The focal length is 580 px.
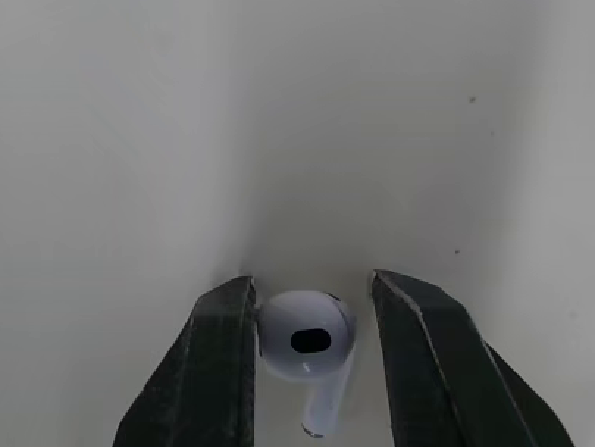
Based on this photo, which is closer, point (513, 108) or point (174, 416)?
point (174, 416)

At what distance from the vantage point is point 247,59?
9.2cm

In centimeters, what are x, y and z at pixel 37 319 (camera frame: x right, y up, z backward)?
(-4.9, -1.8, -10.2)

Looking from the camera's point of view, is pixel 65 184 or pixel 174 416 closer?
pixel 174 416

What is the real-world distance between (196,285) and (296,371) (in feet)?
0.081

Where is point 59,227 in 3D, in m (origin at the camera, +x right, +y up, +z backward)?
(-0.043, -0.001, -0.098)

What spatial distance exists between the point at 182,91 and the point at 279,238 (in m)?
0.031

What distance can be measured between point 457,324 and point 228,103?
0.051 metres

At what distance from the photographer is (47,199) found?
9.6 centimetres

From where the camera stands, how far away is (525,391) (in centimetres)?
6.8

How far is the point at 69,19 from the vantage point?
0.087m

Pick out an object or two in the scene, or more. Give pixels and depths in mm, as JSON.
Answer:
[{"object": "earbud", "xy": [304, 341], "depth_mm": 97}]

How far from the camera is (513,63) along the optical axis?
0.097 m

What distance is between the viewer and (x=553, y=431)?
0.212 feet

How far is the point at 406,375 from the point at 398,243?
0.033 metres

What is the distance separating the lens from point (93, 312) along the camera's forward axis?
103 mm

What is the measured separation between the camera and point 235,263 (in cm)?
10.4

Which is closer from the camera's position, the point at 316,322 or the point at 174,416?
the point at 174,416
